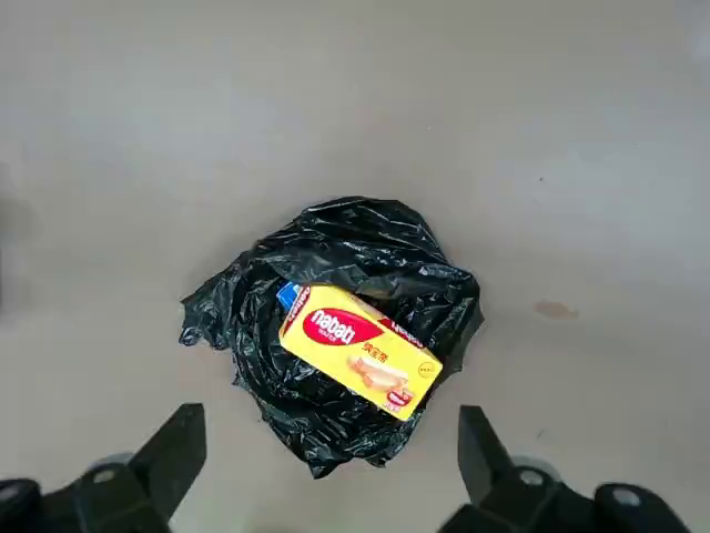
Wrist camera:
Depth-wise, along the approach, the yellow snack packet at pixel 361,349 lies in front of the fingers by 38.5 cm.
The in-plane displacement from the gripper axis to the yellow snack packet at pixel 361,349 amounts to 0.7 cm right and 9.6 cm down.
